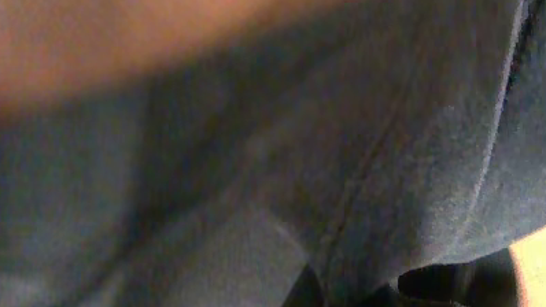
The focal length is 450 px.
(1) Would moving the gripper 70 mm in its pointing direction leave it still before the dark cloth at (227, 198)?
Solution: Yes
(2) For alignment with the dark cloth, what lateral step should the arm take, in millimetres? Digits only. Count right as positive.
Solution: -57
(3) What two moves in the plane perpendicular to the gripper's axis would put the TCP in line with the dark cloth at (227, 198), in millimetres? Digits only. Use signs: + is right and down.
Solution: (-57, 58)
